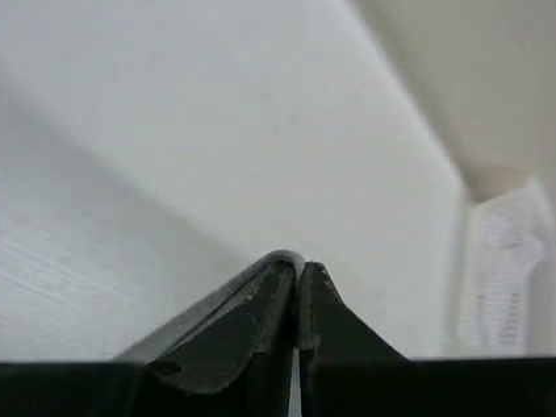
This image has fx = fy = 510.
In this picture, how far from the camera is the spot at (352,217)? Use cm.
About 57.1 centimetres

Which of these two is further from the camera: the spot at (209,330), the spot at (116,153)?
The spot at (116,153)

Let me know the depth of the spot at (362,307). Use cm.
About 56.9 centimetres

Which object, the spot at (243,342) or the spot at (264,170), has more distance to the camera?
The spot at (264,170)

distance from the spot at (243,342) to the spot at (264,170)? Use cm.
About 38.0 centimetres

Give the depth of the spot at (383,162) relative to the camera. Use cm.
About 63.6 centimetres

